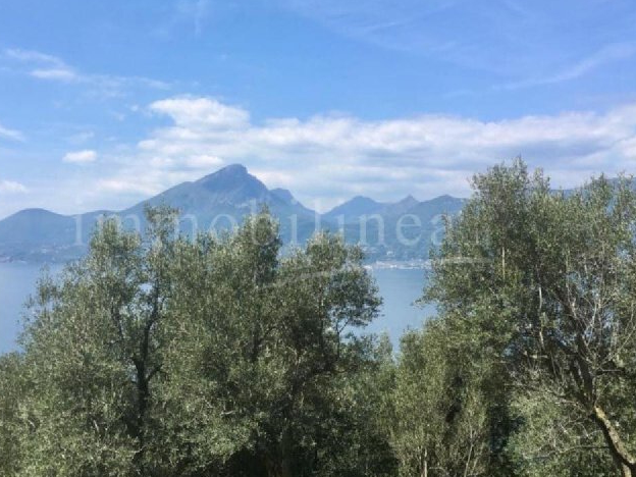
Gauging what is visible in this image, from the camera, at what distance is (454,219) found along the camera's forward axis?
663 inches

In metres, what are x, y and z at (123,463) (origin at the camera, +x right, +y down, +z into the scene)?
(-5.01, 5.81, 14.70)

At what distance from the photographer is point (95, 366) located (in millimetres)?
16100

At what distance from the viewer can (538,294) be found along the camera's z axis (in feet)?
48.6

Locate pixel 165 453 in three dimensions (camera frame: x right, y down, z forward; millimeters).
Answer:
(-4388, 6180, 16461)

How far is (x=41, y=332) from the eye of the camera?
18555mm

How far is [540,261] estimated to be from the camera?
14907 mm

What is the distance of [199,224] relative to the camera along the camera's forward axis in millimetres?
21982

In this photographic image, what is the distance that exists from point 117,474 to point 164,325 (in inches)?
194

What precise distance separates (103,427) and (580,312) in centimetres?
1285

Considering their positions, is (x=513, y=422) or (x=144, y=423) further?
(x=513, y=422)

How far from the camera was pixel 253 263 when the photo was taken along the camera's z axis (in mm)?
18582

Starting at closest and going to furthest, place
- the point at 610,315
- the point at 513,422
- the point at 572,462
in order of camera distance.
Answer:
1. the point at 610,315
2. the point at 572,462
3. the point at 513,422

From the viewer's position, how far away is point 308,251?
19293mm

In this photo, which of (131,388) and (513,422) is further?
(513,422)

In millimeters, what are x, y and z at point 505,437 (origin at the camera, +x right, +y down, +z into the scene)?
(6759, 7241, 21511)

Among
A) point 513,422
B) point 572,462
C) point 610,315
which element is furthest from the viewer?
point 513,422

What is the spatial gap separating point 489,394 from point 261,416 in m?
7.20

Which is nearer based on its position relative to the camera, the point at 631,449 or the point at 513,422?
the point at 631,449

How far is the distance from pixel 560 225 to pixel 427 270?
13.2 feet

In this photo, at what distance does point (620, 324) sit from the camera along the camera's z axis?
14448 mm

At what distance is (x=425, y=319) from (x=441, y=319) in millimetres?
3575

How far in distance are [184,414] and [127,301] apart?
13.8ft
